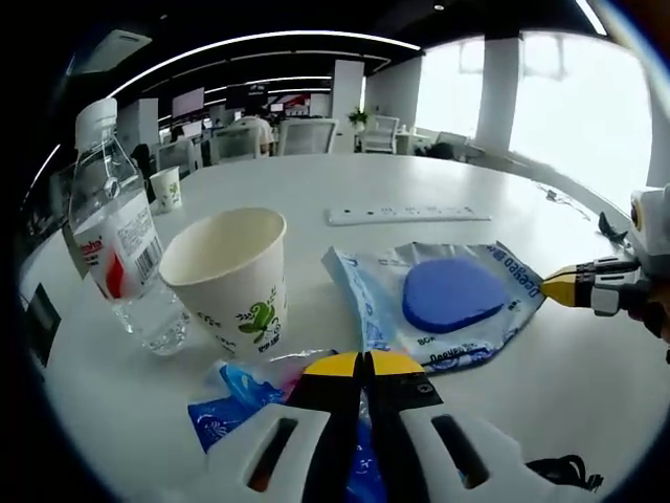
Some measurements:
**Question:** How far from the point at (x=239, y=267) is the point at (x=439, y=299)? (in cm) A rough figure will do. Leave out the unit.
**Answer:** 14

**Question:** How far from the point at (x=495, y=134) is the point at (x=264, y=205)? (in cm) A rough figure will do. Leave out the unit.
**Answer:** 297

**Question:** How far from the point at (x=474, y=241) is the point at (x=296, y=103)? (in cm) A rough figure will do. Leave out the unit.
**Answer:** 619

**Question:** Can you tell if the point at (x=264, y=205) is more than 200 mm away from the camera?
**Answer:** yep

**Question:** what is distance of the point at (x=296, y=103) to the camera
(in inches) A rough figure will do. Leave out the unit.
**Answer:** 182

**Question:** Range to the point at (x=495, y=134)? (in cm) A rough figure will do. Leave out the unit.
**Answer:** 207

